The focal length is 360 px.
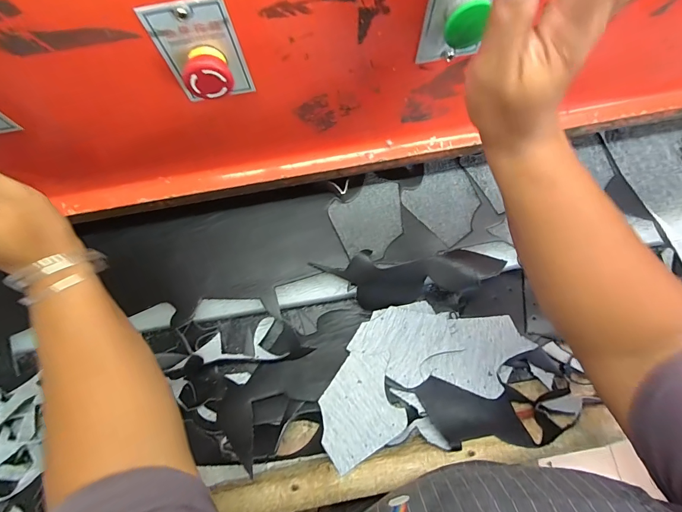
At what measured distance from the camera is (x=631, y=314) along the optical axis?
265 millimetres

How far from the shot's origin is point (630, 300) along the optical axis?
0.263 m

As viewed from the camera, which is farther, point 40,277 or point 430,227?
point 430,227

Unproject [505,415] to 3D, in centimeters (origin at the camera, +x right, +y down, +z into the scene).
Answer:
(19.3, 18.7, 41.7)

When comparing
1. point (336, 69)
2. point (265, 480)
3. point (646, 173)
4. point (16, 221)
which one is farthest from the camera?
point (646, 173)

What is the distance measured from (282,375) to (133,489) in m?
0.228

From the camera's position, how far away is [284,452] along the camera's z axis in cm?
43.4

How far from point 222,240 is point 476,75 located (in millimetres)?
390

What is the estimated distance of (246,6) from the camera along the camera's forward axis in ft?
0.842

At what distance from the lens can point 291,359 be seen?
47.2cm

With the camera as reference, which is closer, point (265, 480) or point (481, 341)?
point (265, 480)

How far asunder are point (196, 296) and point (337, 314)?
19.3cm

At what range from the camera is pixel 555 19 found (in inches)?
7.45

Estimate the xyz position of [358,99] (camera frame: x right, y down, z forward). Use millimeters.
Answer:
(19, -164, 372)

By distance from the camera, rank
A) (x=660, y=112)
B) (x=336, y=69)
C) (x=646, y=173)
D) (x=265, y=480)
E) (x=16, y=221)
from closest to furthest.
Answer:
(x=16, y=221), (x=336, y=69), (x=265, y=480), (x=660, y=112), (x=646, y=173)

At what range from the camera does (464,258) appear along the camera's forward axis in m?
0.472

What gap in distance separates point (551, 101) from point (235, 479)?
0.487 meters

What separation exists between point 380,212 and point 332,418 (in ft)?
0.901

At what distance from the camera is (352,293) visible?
0.474 metres

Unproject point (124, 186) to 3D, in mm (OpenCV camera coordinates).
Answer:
(-263, -85, 432)

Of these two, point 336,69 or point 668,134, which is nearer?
point 336,69

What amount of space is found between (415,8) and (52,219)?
1.084ft

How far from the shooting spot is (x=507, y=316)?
469 millimetres
